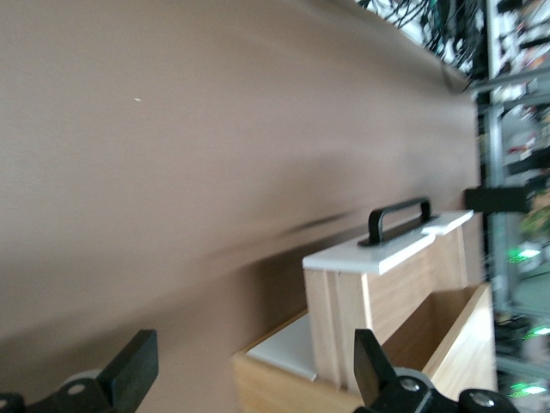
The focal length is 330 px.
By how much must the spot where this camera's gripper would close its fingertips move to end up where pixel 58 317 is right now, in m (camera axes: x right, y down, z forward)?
(-0.164, 0.023, 0.098)

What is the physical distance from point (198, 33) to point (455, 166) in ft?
3.491

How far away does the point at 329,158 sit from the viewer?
561 millimetres

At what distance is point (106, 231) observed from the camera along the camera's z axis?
0.291 metres

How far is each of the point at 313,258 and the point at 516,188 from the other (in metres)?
1.129

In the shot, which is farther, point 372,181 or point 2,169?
point 372,181

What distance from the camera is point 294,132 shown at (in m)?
0.490

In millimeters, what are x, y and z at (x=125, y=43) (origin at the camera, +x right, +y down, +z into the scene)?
(-139, -153, 303)

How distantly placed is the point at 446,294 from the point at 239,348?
344 mm

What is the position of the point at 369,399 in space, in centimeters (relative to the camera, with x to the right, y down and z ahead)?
(3.4, 7.0, 12.2)

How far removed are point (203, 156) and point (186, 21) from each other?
14.2cm

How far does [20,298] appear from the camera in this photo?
0.244 m

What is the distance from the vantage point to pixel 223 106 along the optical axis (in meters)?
0.390

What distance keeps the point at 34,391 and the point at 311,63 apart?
0.513 m

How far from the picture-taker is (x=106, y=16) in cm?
29.0

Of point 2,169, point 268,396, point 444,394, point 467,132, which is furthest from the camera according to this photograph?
point 467,132

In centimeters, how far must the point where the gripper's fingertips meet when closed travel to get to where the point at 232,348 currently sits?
26.2

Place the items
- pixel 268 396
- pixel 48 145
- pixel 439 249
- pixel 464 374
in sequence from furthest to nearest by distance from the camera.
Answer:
1. pixel 439 249
2. pixel 464 374
3. pixel 268 396
4. pixel 48 145

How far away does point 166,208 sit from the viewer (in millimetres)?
335

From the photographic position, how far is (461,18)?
1048mm

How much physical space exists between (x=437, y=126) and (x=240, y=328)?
89.4 centimetres

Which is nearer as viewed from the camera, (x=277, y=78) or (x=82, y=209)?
(x=82, y=209)

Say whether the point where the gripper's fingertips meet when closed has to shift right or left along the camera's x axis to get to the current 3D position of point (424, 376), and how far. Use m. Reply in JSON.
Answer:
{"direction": "right", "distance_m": 0.060}

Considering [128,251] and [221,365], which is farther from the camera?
[221,365]

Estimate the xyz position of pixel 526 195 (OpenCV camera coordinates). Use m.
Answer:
(0.833, -0.049, 1.106)

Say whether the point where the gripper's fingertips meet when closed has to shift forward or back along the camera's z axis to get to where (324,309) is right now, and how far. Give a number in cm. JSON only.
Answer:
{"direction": "forward", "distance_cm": 16.4}

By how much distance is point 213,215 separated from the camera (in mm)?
379
